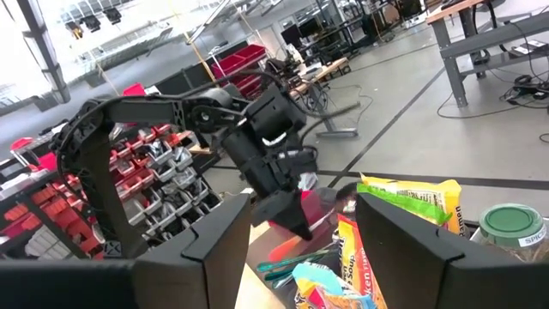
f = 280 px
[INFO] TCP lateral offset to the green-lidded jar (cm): 19.3 right
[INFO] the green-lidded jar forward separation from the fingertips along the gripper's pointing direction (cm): 10.4
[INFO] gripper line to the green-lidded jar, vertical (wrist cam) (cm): 8.6 down
